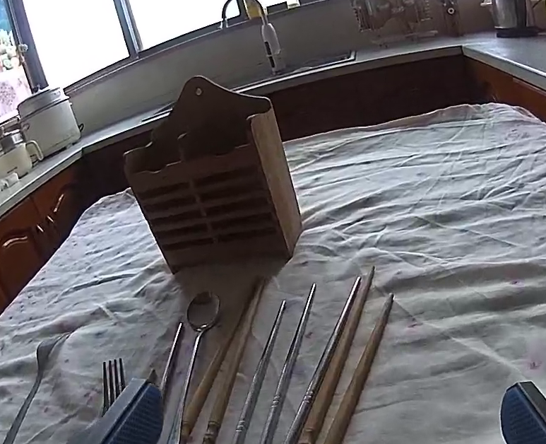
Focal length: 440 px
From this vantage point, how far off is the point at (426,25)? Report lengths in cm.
Around 147.5 centimeters.
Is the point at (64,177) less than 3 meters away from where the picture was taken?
yep
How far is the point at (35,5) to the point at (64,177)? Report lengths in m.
Roughly 1.490 meters in a straight line.
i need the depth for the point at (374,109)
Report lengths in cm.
About 128.9 centimeters from the camera.
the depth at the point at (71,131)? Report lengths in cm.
Roughly 176.4 centimeters.
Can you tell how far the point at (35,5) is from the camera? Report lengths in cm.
207.0 centimeters or so.
